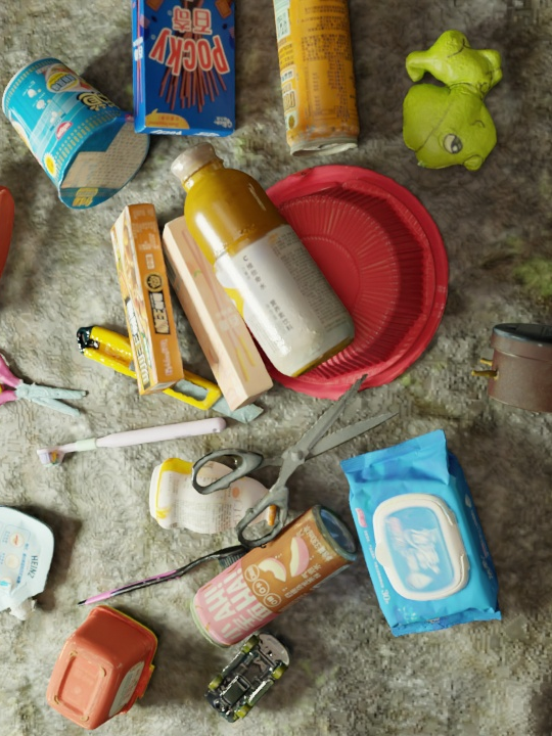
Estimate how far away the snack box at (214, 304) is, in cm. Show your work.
Edge pixels: (170, 220), (254, 402)
Physical span parallel to the image plane ≈ 16.8 cm
Apparent span = √((254 - 170)² + (402 - 220)²) = 200 px
Focal length ≈ 940 px
Distance from the camera = focal length · physical span / apparent span = 940 · 16.8 / 200 = 79.0 cm
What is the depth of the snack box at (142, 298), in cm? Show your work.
Edge pixels: (131, 204), (163, 389)
Physical span parallel to the image plane ≈ 16.2 cm
Apparent span = √((163 - 131)² + (389 - 204)²) = 188 px
Distance from the camera = focal length · physical span / apparent span = 940 · 16.2 / 188 = 81.0 cm
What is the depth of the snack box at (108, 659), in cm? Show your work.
Edge pixels: (132, 617), (77, 724)
Physical span parallel to the image plane ≈ 11.1 cm
Apparent span = √((132 - 77)² + (724 - 617)²) = 120 px
Distance from the camera = focal length · physical span / apparent span = 940 · 11.1 / 120 = 87.0 cm
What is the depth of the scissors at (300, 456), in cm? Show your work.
Edge pixels: (240, 543), (394, 412)
Physical span parallel to the image plane ≈ 16.5 cm
Apparent span = √((394 - 240)² + (543 - 412)²) = 202 px
Distance from the camera = focal length · physical span / apparent span = 940 · 16.5 / 202 = 76.8 cm
